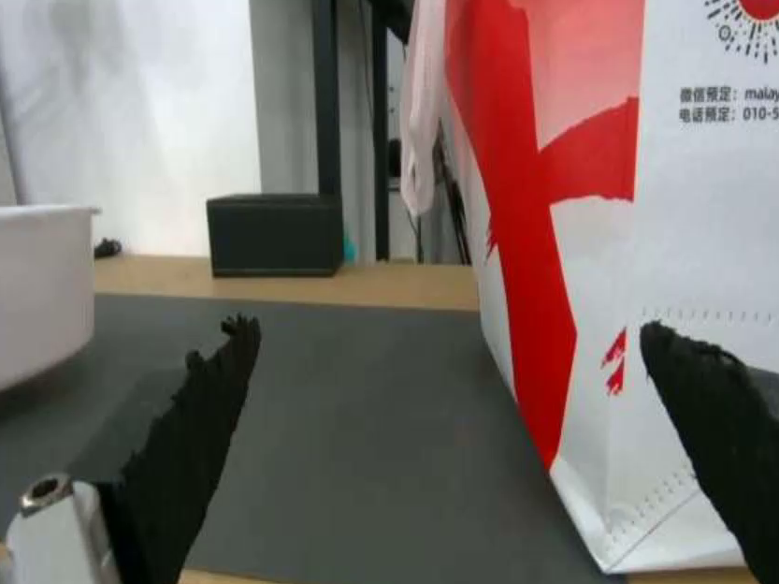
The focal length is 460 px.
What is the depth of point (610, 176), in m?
0.19
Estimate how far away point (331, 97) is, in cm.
92.8
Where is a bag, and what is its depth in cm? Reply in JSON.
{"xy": [654, 148], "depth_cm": 18.9}
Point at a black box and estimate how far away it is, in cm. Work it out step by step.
Pixel: (265, 234)
Endpoints: (210, 235), (342, 234)
Size in the image = sqrt((342 - 210)^2 + (235 - 234)^2) = 132 px
Real size: about 21.2 cm
Depth = focal length * real size / size in the image = 460 * 21.2 / 132 = 73.9 cm
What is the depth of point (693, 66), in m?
0.18
